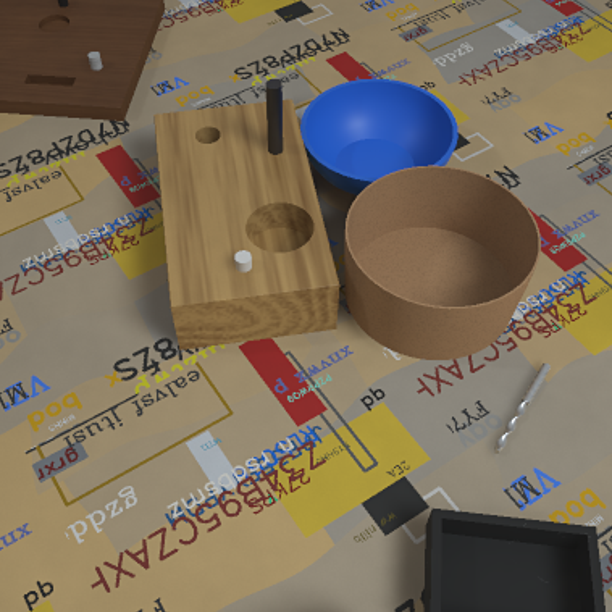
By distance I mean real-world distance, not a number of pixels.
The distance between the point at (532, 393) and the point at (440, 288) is 8.1 cm.
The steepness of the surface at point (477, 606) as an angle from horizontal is 0 degrees.
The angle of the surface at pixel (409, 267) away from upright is 90 degrees.
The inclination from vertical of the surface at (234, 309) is 0 degrees.
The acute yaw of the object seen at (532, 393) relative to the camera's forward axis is 33 degrees.
